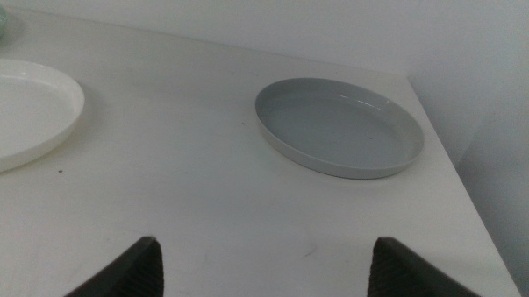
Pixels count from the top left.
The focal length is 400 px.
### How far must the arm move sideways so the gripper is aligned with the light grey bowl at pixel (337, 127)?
It's 9.5 centimeters right.

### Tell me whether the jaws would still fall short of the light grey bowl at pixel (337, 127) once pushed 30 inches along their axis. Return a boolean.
False

